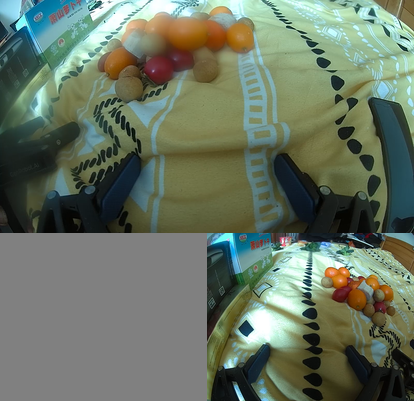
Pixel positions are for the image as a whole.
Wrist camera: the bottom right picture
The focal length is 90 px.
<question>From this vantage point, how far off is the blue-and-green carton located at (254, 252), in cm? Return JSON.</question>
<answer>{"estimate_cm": 13.6}</answer>
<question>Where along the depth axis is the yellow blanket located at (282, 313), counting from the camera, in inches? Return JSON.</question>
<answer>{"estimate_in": 4.2}</answer>
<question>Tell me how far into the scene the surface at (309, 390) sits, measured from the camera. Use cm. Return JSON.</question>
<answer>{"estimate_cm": 5.8}</answer>
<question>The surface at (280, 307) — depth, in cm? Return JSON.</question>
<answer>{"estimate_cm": 11.5}</answer>
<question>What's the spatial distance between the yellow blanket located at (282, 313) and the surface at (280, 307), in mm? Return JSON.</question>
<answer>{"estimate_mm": 13}</answer>
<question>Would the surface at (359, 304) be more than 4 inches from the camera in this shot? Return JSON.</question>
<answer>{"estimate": true}</answer>
